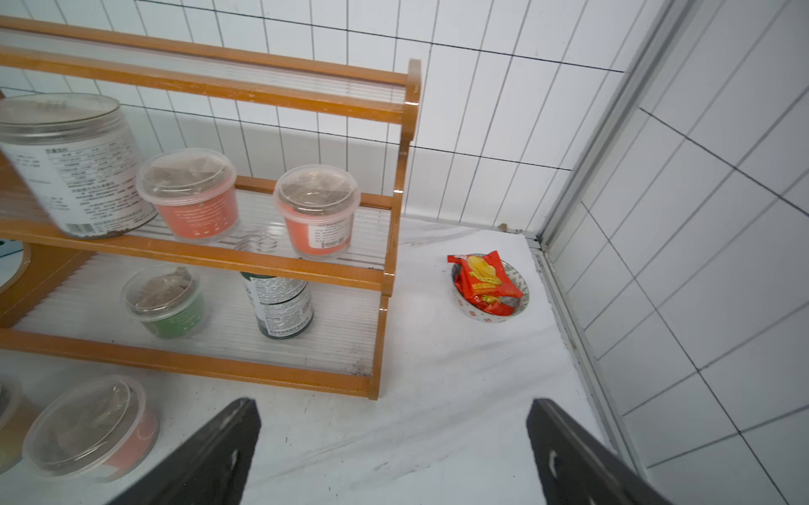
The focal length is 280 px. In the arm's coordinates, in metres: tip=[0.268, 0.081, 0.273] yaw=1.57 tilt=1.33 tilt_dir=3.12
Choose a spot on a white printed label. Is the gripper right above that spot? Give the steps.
White printed label: pixel (77, 176)
Where the gripper would land: below the picture
Offset right in the picture ~ -0.264 m
Offset up in the picture ~ 0.173 m
Picture right, in the arm's axes = (cos(yaw), sin(yaw)) = (cos(1.57), sin(1.57)) = (0.001, 1.000)
Picture up, in the arm's axes = (-sin(yaw), cos(yaw)) = (-1.000, 0.001)
Move = offset right * picture right + offset up * picture up = -0.264 * (0.001, 1.000) + 0.173 * (-1.000, 0.001) = (-0.173, -0.264) m
Goal = tip + move = (0.268, 0.081) + (-0.173, -0.264) = (0.095, -0.183) m
Length of the move = sqrt((-0.173)**2 + (-0.264)**2) = 0.316 m
Lined up (within 0.02 m)? 0.316 >= 0.02, so no
